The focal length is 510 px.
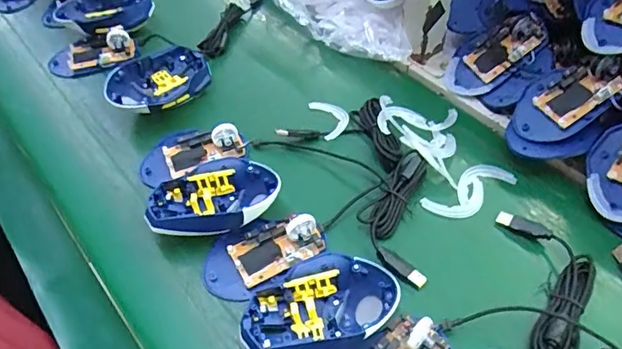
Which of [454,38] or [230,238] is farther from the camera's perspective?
[454,38]

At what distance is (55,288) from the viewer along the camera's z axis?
43.5 centimetres

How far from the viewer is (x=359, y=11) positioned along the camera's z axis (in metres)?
0.64

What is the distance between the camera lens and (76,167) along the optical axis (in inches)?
20.97

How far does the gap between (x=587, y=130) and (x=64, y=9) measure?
612 millimetres

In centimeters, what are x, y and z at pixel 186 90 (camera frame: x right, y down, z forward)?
(-14.0, -9.5, 56.9)

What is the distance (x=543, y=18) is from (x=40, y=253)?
1.795ft

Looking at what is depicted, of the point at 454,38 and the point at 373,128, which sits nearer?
the point at 373,128

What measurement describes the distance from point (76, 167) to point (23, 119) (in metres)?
0.11

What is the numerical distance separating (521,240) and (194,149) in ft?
1.07

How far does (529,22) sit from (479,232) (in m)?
0.24

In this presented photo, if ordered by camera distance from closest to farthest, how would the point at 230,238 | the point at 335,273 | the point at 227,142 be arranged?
1. the point at 335,273
2. the point at 230,238
3. the point at 227,142

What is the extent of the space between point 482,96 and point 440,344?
0.29m

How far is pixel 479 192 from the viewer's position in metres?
0.48

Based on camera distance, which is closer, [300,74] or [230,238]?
[230,238]

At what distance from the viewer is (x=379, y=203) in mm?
469

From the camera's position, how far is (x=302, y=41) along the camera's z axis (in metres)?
0.66

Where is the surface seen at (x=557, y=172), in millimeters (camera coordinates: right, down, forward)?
(237, -2, 487)

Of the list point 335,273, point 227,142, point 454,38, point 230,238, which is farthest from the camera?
point 454,38

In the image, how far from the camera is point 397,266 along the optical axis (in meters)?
0.43

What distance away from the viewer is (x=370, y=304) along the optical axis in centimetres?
40.5

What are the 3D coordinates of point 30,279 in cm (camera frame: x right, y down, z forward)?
(-24.4, 9.2, 43.9)

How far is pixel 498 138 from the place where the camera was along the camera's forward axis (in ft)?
1.73
